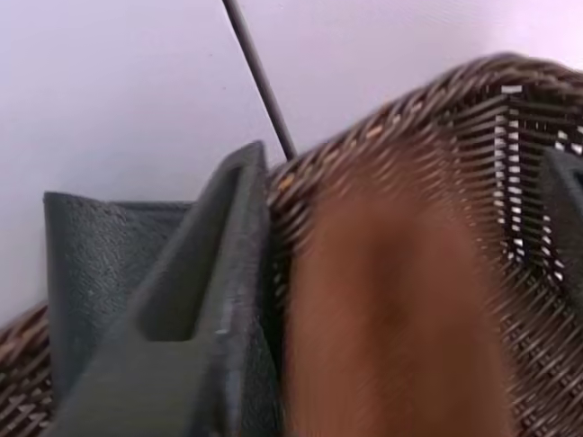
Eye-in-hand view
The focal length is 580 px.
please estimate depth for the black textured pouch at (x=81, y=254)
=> ~168 mm.
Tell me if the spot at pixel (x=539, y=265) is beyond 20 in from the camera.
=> No.
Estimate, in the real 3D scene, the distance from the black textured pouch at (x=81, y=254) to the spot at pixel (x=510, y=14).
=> ~188 mm.
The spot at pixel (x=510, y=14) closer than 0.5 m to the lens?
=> Yes.
